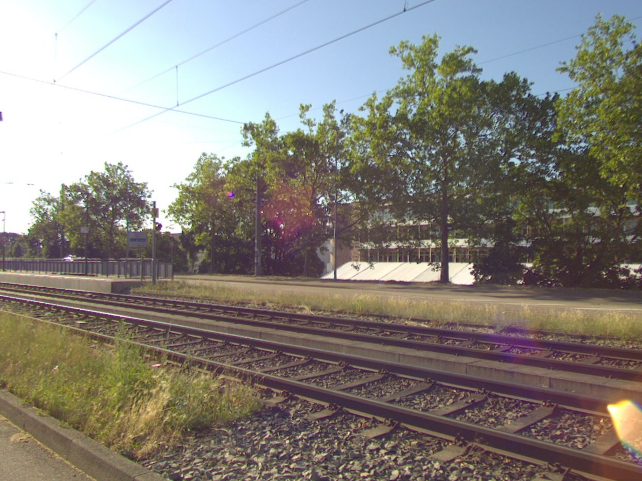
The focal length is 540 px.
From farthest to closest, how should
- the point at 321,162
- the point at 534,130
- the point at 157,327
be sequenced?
the point at 321,162 → the point at 534,130 → the point at 157,327

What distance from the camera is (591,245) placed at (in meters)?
31.0

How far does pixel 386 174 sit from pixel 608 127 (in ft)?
47.1

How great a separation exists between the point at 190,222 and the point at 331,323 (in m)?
36.1

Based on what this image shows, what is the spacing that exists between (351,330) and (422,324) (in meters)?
1.47

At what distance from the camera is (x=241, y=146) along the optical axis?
4022 cm

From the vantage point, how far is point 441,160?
3200cm

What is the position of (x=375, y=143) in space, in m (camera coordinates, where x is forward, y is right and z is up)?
(29.31, 2.96, 5.14)

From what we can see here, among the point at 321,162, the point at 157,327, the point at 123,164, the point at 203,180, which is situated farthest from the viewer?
the point at 123,164

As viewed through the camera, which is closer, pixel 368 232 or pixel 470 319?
pixel 470 319

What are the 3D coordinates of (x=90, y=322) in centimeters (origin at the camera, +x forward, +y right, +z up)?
(1124, -478, -167)

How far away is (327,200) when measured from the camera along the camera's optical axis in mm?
45249

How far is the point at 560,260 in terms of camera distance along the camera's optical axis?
32361 millimetres

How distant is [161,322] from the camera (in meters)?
10.4

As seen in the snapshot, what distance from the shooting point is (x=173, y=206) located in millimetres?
46638

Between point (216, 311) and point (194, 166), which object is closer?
point (216, 311)

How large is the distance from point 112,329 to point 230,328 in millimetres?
2569

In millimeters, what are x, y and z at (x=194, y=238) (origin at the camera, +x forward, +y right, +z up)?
(47643, -11105, 119)

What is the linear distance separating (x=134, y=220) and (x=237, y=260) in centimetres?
1430

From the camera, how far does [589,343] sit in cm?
766

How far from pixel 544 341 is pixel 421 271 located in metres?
64.6

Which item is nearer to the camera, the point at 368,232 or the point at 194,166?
the point at 368,232

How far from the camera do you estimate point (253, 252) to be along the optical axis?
51.7 m
